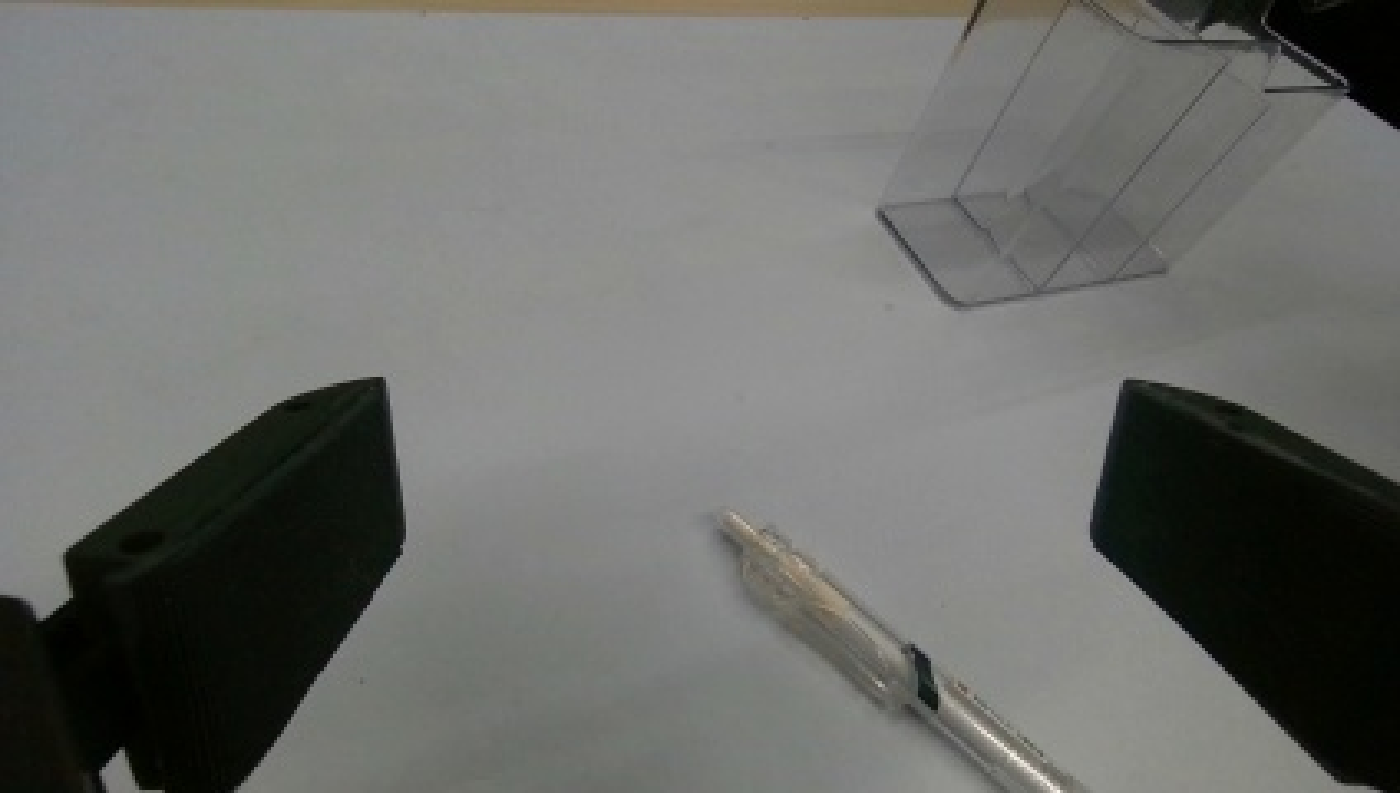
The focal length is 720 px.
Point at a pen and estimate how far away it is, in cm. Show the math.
Position in the image: (790, 586)
Endpoints: (868, 694), (908, 646)
Apparent size = sqrt((908 - 868)**2 + (694 - 646)**2) = 62 px
Physical size ~ 1.5 cm
Depth = focal length * physical size / apparent size = 720 * 1.5 / 62 = 17.4 cm
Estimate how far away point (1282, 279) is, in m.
0.327
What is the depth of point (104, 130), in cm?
22.7
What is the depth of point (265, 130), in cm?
24.3
